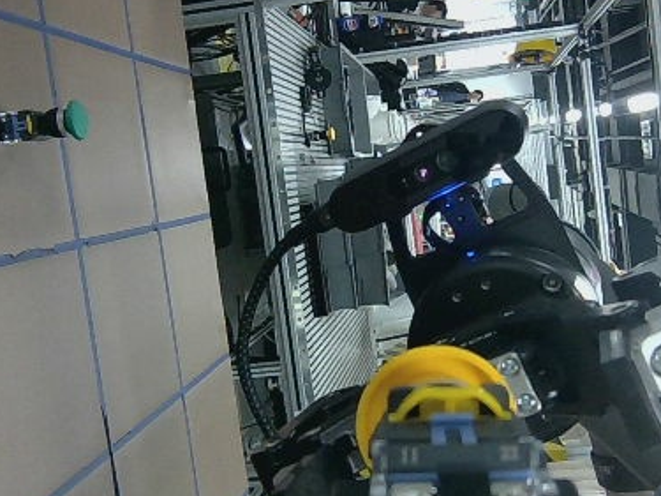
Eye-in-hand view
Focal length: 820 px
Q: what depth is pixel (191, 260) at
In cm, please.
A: 129.1
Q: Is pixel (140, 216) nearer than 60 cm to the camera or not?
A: No.
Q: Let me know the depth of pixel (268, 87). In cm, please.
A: 199.7
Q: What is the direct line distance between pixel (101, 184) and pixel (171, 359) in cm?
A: 29.0
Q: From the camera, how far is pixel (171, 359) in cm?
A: 117.5
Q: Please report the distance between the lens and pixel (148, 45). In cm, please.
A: 122.0
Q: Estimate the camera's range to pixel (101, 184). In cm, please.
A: 101.2
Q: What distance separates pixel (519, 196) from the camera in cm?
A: 33.0
